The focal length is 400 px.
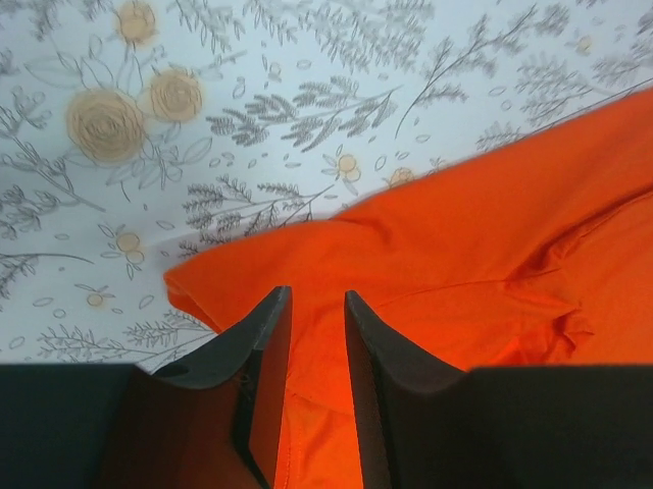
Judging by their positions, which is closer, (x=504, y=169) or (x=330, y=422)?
(x=504, y=169)

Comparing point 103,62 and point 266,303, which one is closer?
point 266,303

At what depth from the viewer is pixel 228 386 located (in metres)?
0.060

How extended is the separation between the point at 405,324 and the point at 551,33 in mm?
205

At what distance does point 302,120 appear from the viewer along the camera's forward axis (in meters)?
0.233

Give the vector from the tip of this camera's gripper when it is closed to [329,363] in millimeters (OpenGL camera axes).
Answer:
(8, -58, -114)

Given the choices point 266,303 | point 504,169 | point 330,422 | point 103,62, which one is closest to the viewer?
point 266,303

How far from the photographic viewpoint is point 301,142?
23.6 cm

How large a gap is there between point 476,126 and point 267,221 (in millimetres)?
145

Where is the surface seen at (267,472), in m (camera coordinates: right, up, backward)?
(-0.012, -0.053, -0.094)

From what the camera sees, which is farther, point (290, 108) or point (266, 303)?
point (290, 108)

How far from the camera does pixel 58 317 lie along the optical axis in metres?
0.240

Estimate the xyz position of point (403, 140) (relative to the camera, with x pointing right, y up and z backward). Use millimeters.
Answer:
(52, 67, -247)

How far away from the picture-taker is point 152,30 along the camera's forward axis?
0.676 feet

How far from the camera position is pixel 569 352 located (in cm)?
30.3

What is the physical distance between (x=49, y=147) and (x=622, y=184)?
364 mm

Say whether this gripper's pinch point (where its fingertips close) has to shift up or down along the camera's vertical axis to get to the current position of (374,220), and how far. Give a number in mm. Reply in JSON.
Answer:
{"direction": "up", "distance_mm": 35}

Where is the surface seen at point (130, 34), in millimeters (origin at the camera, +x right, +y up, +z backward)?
(-97, 111, -205)

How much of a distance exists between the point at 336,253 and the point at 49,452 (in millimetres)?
221

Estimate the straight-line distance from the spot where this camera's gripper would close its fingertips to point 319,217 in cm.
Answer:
10.8

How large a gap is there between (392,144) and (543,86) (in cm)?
10.6

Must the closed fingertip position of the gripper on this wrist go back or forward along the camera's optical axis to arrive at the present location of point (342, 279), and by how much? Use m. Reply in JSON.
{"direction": "forward", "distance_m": 0.103}

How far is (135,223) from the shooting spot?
0.232m

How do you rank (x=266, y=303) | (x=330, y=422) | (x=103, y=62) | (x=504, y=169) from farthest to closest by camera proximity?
(x=330, y=422) → (x=504, y=169) → (x=103, y=62) → (x=266, y=303)

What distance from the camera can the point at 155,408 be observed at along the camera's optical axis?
0.128 ft

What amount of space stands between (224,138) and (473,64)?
15.6cm

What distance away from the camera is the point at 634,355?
32.6cm
